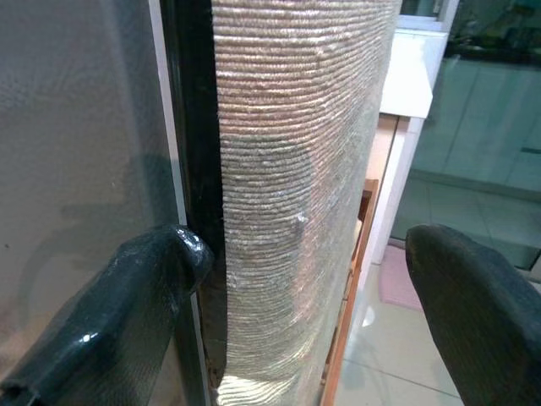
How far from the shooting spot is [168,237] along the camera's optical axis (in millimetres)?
83

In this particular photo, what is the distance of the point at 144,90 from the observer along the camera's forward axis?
3.15 inches

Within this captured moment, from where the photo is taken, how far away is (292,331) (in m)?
0.13

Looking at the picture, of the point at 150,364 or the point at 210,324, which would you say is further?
the point at 210,324

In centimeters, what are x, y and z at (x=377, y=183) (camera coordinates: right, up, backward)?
(19.3, 4.3, -63.1)

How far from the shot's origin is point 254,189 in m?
0.08

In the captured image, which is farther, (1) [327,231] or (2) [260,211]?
(1) [327,231]

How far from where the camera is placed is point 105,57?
0.08 meters

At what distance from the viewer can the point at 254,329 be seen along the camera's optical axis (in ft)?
0.38

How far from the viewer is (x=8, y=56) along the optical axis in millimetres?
78

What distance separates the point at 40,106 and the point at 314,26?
0.07 meters

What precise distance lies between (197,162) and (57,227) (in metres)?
0.06

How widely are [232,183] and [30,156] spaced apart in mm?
60

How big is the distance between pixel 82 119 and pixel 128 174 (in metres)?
0.02

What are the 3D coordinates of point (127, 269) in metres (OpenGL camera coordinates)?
(-0.029, -0.013, -0.069)

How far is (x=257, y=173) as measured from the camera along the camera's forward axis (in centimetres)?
8.0

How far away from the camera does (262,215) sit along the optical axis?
0.09 meters

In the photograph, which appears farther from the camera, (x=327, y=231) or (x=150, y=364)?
(x=327, y=231)

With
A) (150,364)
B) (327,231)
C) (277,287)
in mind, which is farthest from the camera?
(327,231)

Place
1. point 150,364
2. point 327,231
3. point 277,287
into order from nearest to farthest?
point 150,364, point 277,287, point 327,231

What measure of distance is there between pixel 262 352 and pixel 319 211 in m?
0.06

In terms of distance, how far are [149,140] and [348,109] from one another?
0.06 metres

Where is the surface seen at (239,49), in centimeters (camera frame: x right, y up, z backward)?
(-0.6, 3.0, -6.4)
